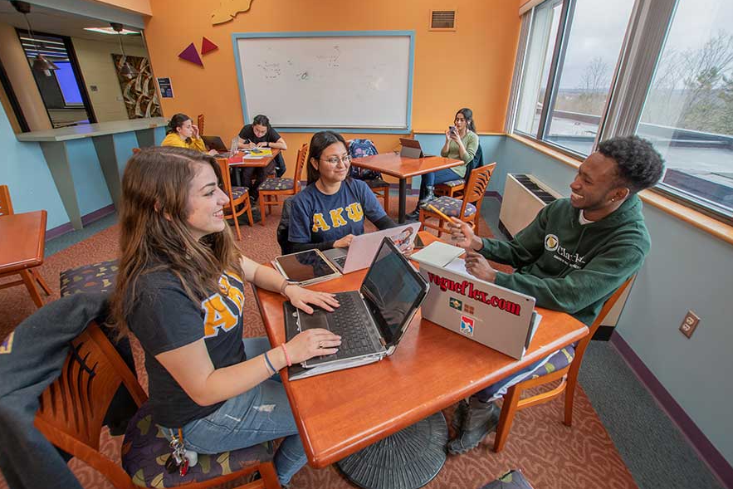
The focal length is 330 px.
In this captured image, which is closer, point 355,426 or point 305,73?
point 355,426

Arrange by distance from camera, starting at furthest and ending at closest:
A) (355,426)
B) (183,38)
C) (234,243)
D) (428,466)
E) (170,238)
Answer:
(183,38) → (428,466) → (234,243) → (170,238) → (355,426)

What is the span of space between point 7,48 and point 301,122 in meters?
4.73

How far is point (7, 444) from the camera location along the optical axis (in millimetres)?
562

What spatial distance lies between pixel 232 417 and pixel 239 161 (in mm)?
3049

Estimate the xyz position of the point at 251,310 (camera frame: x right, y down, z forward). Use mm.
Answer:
(-827, 470, 2341)

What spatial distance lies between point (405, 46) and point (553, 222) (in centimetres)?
396

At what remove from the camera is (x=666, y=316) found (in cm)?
162

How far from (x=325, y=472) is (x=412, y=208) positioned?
334 cm

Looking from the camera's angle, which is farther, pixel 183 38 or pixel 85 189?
pixel 183 38

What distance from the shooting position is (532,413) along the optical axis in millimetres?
1566

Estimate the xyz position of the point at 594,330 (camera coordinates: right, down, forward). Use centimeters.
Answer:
(87, 32, 124)

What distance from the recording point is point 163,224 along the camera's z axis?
32.4 inches

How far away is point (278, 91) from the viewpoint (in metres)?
4.76

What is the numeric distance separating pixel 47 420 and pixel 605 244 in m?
1.60

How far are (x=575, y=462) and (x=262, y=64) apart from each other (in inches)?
209

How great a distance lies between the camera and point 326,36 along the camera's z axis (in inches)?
173

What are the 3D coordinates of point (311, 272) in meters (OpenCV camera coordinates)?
(-0.21, 0.11, 1.24)

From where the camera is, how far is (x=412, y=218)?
3.89 meters

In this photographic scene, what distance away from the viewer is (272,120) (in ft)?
16.2

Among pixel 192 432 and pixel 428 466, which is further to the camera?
pixel 428 466

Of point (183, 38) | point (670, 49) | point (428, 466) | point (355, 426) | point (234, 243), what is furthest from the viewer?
point (183, 38)

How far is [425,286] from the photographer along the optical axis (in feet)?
2.57
